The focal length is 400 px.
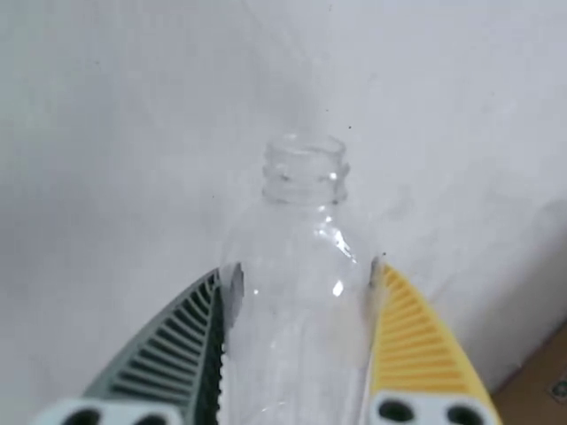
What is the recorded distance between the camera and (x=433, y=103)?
0.573 ft

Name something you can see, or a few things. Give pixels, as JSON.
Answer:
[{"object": "clear bottle", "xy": [301, 266]}]

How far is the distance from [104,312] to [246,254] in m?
0.069

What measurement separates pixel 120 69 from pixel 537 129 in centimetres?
18.2

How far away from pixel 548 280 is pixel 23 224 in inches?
9.29

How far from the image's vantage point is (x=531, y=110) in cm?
18.0

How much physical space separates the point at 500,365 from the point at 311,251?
4.57 inches

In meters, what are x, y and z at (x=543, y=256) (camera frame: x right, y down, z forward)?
(0.122, 0.020, 0.190)

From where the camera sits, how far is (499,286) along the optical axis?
189 mm

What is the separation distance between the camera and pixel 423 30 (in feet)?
0.560

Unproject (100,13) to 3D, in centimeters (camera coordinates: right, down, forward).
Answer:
(-7.2, -7.8, 15.7)

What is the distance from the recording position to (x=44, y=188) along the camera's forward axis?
0.534 feet

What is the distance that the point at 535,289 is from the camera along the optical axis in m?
0.191

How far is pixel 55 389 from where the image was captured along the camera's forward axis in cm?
17.4

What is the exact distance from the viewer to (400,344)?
0.329 feet
